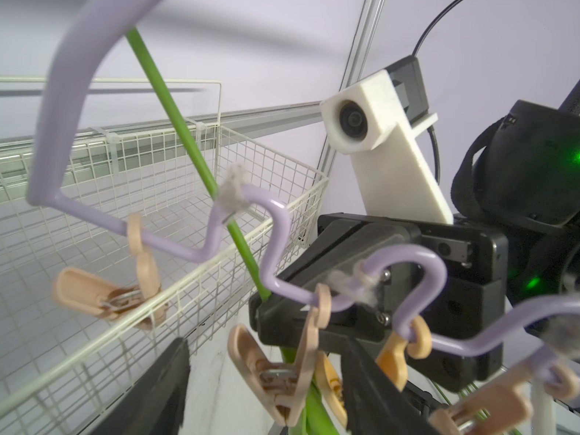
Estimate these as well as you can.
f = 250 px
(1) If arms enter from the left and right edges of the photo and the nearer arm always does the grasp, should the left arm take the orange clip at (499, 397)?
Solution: no
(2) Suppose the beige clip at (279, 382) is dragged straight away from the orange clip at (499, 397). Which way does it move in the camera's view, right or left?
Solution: left
